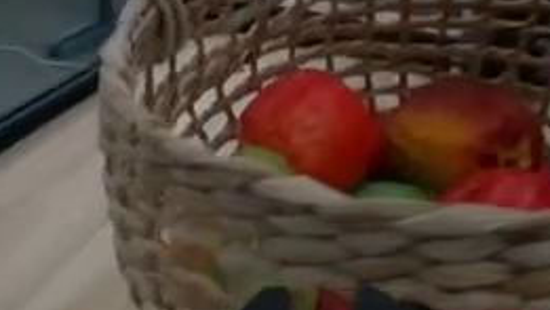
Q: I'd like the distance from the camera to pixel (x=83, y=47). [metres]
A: 3.465 m
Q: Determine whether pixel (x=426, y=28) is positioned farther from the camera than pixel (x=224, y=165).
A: Yes
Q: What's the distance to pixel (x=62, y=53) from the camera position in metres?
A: 3.356 m
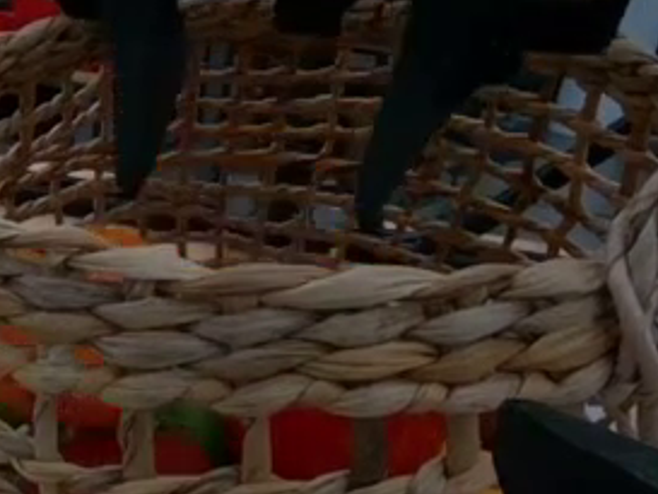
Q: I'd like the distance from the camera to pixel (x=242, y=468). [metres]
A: 0.161 m
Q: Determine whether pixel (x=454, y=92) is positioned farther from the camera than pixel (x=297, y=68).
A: No
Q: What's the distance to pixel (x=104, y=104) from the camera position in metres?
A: 0.353 m
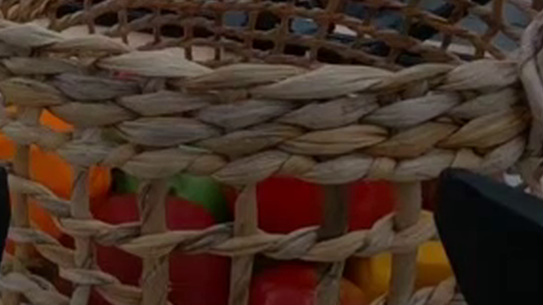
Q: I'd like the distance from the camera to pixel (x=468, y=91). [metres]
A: 0.158 m
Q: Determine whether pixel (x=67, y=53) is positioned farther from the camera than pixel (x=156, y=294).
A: No
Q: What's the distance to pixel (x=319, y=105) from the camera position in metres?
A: 0.152 m
